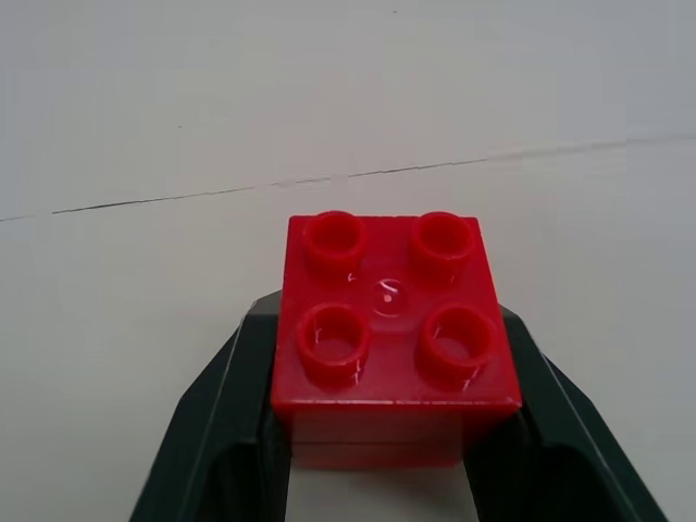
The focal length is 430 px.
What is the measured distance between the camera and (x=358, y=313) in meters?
0.061

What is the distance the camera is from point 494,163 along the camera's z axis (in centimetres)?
13.4

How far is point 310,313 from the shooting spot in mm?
61

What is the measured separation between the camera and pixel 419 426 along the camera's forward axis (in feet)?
0.212

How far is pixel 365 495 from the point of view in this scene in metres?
0.080

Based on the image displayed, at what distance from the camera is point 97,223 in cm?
12.3

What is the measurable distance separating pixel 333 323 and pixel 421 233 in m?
0.021

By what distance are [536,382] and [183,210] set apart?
102 millimetres

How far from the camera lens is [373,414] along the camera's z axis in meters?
0.061

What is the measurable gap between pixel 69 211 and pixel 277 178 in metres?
0.062

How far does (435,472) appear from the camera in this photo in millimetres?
80

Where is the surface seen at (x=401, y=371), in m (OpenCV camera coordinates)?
(0.008, 0.016, 0.061)

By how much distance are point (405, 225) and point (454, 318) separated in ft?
0.063

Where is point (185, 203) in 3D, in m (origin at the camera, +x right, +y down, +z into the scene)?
(-0.046, -0.017, 0.125)

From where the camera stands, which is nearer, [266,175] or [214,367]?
[214,367]

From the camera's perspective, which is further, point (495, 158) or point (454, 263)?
point (495, 158)

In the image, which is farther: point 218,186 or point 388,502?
point 218,186

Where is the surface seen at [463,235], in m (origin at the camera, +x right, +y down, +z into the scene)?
(0.020, -0.004, 0.069)

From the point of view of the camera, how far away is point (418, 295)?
0.068m
